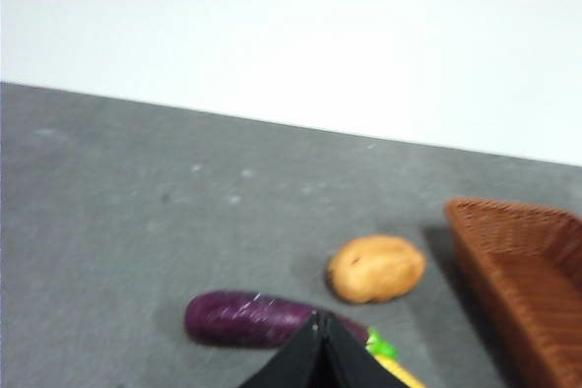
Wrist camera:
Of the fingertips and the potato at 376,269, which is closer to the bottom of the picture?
The fingertips are closer to the bottom edge than the potato at 376,269.

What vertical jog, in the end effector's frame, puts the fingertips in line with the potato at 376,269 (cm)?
Move 9.9cm down.

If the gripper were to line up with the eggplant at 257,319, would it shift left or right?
It's left for the eggplant at 257,319.

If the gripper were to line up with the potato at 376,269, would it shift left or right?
It's right for the potato at 376,269.

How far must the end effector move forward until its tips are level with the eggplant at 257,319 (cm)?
About 18.0cm along the axis.

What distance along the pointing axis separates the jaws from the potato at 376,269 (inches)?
Close to 10.1in.

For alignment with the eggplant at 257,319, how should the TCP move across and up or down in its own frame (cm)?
Move 4.9cm to the left and 10.5cm down.

